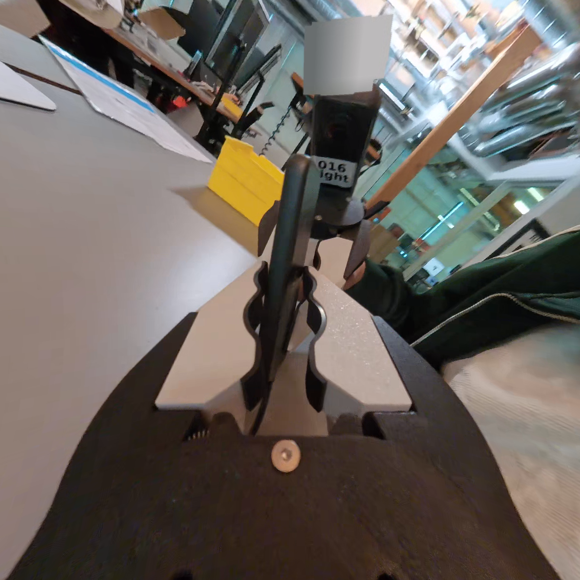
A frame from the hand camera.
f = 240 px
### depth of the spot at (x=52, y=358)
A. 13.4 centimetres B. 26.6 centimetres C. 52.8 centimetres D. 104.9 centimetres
A. 13.4 centimetres

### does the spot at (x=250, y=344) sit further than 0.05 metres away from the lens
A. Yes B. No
A. Yes

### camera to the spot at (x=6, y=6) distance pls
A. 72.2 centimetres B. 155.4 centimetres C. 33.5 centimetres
B. 155.4 centimetres

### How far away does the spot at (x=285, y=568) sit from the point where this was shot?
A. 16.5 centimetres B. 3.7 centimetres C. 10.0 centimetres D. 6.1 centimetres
B. 3.7 centimetres

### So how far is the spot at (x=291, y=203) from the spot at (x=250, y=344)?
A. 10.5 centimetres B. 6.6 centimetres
B. 6.6 centimetres

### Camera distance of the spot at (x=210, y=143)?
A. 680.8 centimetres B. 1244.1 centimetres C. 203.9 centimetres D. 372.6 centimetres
D. 372.6 centimetres

